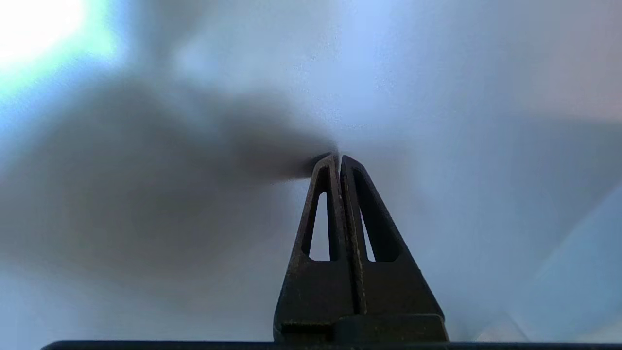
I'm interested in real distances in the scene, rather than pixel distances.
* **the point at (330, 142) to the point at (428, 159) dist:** 2.9 inches
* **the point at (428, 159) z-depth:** 9.0 inches
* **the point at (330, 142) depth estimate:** 8.5 inches
